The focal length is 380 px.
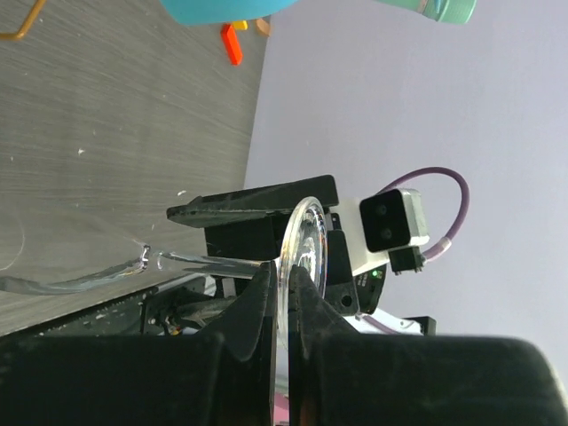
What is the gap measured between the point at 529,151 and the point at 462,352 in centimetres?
93.9

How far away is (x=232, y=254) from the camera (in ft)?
0.93

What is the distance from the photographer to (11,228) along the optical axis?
0.36m

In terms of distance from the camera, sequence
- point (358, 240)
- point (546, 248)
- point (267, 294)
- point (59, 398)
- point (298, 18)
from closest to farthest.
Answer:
1. point (59, 398)
2. point (267, 294)
3. point (358, 240)
4. point (546, 248)
5. point (298, 18)

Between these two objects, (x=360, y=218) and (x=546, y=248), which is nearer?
(x=360, y=218)

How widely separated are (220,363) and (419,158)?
88.7cm

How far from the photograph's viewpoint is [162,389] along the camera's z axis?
3.0cm

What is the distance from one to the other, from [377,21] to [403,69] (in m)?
0.13

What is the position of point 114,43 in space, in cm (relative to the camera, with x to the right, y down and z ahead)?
(-19.8, -19.8, 44.5)

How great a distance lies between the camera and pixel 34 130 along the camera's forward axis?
36.8 centimetres

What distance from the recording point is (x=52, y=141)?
39.0cm

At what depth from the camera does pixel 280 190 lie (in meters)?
0.26

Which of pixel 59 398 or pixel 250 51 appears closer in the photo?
pixel 59 398

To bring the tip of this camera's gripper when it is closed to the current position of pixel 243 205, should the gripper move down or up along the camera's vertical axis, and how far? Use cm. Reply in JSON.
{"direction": "up", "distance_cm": 2.3}

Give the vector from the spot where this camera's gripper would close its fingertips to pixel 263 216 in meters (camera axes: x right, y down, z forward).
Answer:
(-0.012, -0.016, 0.111)

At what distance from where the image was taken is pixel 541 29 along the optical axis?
0.80 meters

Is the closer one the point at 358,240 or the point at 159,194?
the point at 358,240

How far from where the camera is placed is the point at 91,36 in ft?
1.36

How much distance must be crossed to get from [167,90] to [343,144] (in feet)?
1.49

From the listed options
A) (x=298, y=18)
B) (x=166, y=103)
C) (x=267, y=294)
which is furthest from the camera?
(x=298, y=18)

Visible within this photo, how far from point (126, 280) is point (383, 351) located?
570 millimetres

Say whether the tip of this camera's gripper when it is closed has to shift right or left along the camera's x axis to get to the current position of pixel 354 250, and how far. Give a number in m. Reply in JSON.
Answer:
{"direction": "right", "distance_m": 0.056}

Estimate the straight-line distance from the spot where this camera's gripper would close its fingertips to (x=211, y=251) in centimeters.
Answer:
14.4

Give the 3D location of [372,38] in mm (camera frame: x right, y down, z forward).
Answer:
(202, -398, 871)

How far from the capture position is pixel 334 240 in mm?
276

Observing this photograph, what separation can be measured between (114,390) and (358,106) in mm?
910

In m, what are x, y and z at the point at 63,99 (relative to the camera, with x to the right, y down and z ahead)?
(-0.226, -0.116, 0.392)
